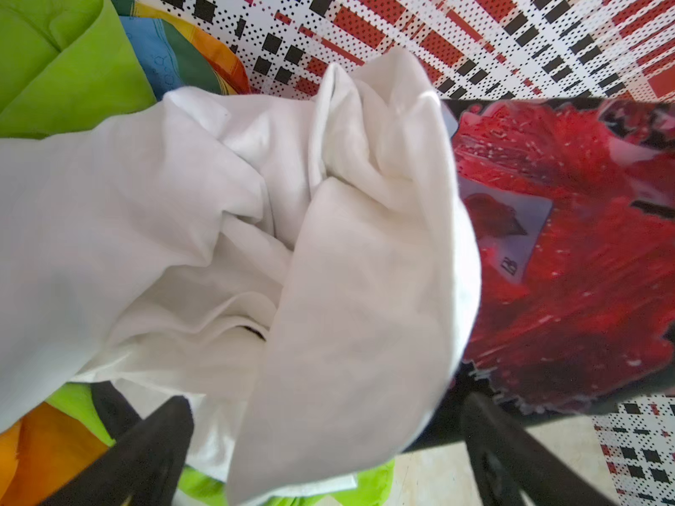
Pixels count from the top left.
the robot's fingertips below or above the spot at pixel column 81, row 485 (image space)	Above
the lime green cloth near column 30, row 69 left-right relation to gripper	Left
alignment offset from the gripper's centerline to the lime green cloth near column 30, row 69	Left: 20.2 centimeters, up: 10.5 centimeters
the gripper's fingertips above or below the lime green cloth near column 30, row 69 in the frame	Below
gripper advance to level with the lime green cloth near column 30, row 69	16.8 centimeters
